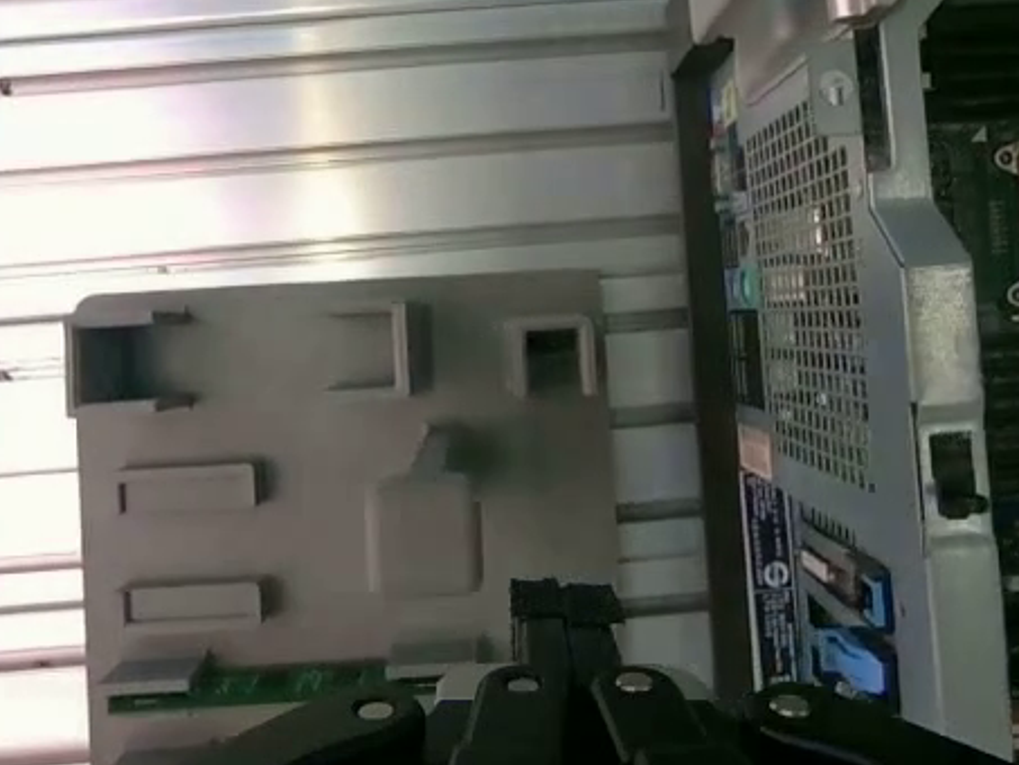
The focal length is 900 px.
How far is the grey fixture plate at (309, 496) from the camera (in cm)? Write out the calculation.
Real span: about 21.6 cm
Edges: (82, 546), (616, 507)
Span in the image = sqrt((616 - 82)^2 + (546 - 507)^2) = 535 px
Depth = focal length * real span / span in the image = 900 * 21.6 / 535 = 36.3 cm
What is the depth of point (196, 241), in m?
0.370
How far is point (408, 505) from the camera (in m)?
0.226
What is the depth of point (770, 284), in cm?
30.5
